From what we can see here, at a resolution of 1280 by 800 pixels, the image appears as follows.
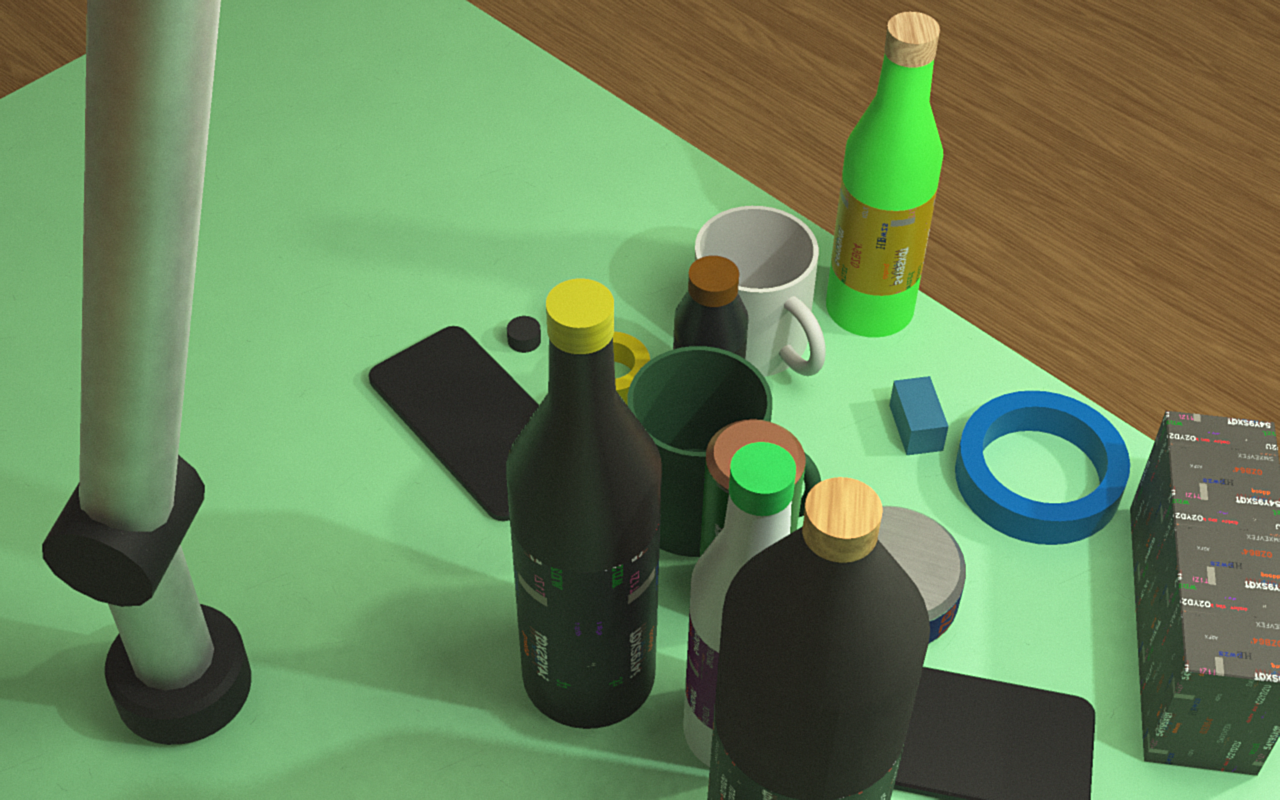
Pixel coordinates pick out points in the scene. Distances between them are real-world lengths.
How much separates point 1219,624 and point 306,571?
1.691 feet

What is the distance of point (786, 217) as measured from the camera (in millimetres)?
1127

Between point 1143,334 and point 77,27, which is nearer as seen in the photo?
point 1143,334

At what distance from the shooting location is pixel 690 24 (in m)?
2.478

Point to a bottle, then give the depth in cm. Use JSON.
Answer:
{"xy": [585, 526], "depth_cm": 83.0}

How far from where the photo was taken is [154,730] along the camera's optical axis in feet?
3.108

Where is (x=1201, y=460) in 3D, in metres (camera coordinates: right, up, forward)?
(0.314, -0.034, 0.979)

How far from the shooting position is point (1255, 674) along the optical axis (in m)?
0.888

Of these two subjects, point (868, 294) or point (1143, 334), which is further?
point (1143, 334)

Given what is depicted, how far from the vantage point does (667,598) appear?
1028 millimetres

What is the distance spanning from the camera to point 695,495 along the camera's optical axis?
100.2 centimetres

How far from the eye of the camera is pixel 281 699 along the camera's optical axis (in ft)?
3.220

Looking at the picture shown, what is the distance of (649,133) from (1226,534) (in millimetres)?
542

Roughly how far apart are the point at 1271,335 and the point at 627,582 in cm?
144.8

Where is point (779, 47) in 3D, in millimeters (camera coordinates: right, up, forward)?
(195, 493, 2446)

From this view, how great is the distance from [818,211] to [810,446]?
116.3 centimetres

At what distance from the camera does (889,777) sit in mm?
791

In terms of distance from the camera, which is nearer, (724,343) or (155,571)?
(155,571)
